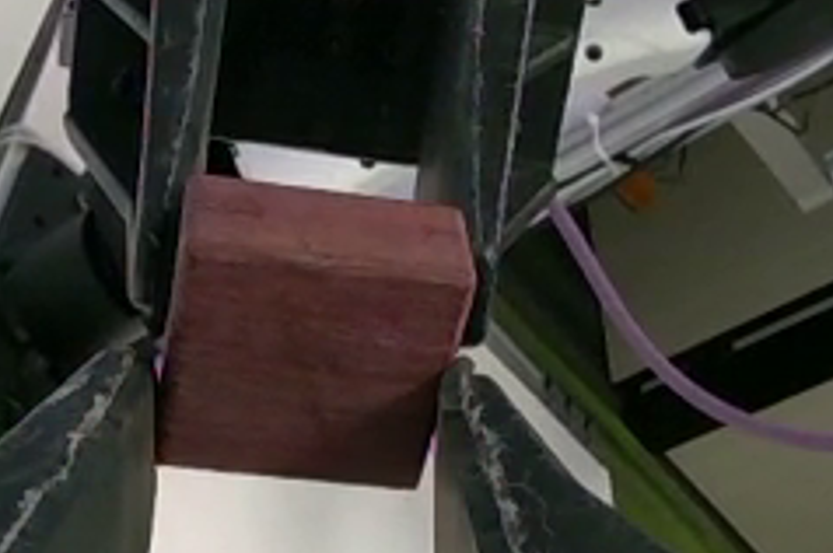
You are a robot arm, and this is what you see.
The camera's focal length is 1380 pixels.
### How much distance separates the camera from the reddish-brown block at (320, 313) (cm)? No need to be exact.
14cm.

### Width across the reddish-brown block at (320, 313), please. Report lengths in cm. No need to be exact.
3cm.

